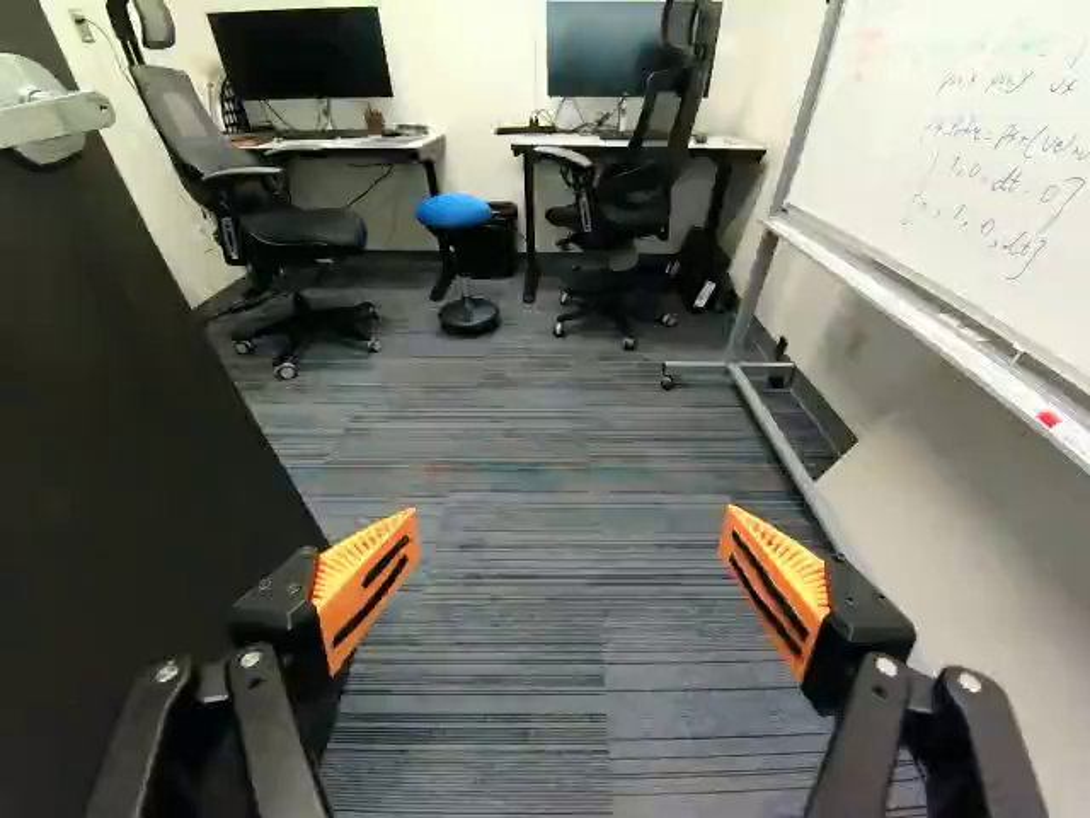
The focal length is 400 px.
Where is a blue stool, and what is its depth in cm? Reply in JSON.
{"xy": [452, 217], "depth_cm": 167.5}
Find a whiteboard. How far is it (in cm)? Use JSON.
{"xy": [947, 149], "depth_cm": 72.1}
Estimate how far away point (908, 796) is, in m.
0.717
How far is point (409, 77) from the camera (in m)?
2.140
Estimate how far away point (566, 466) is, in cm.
137.8
